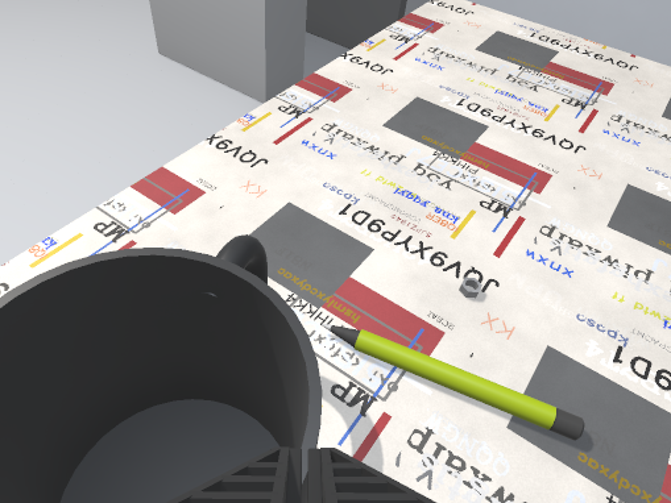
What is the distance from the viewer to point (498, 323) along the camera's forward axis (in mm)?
254

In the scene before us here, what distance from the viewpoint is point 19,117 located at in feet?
4.636

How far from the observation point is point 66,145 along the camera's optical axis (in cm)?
134.8

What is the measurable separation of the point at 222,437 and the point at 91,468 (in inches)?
1.93

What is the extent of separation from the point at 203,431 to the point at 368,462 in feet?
0.221

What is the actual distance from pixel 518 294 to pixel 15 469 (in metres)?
0.233

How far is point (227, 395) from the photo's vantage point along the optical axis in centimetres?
20.0

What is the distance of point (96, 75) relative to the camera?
160.0cm

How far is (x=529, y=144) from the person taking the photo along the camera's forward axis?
0.366 m

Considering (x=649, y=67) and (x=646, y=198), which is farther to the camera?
(x=649, y=67)

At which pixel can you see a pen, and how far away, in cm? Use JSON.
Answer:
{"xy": [463, 382], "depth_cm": 21.9}

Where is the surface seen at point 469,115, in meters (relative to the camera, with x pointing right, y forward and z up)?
(0.101, 0.386, 0.102)

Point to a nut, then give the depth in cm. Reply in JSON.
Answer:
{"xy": [471, 283], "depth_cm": 26.8}

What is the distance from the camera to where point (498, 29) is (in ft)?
1.626

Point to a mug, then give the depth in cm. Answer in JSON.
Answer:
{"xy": [112, 386], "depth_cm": 17.9}

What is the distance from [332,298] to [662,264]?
0.193 metres

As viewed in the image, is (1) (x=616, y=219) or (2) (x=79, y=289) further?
(1) (x=616, y=219)

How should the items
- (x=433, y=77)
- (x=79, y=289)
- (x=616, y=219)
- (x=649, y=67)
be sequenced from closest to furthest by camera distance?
(x=79, y=289) < (x=616, y=219) < (x=433, y=77) < (x=649, y=67)

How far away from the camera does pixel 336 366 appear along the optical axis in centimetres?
22.8

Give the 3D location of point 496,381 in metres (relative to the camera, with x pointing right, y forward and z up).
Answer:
(0.074, 0.231, -0.060)
